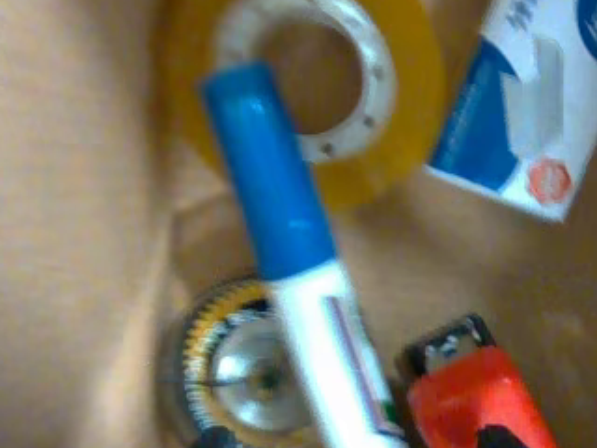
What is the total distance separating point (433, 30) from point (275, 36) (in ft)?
0.114

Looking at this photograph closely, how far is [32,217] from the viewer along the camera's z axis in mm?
88

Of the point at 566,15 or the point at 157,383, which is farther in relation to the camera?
the point at 157,383

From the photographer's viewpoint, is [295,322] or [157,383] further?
[157,383]

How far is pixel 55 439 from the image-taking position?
98mm

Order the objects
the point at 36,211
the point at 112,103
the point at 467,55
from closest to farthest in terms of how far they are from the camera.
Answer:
the point at 36,211 < the point at 112,103 < the point at 467,55

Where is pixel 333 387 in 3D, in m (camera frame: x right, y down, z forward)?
(0.007, 0.031, 0.113)

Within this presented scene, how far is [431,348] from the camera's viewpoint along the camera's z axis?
0.139 metres

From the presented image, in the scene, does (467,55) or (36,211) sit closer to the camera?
(36,211)

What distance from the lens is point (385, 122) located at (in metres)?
0.124

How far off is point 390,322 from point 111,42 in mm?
84

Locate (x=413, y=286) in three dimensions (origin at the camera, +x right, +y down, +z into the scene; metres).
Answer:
(0.027, 0.015, 0.141)

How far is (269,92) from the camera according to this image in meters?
0.114

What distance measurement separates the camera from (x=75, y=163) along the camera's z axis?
0.098 meters

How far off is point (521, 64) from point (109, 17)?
0.077 m

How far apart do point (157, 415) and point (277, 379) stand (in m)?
0.029

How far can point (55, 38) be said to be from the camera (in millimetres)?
90

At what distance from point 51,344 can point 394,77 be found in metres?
0.079

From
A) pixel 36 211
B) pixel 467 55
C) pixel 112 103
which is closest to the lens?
pixel 36 211

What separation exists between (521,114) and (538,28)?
17 millimetres

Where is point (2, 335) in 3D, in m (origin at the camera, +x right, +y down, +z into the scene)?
(-0.038, 0.015, 0.083)

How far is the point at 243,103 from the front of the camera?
0.112 metres

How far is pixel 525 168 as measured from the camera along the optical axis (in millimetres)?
121
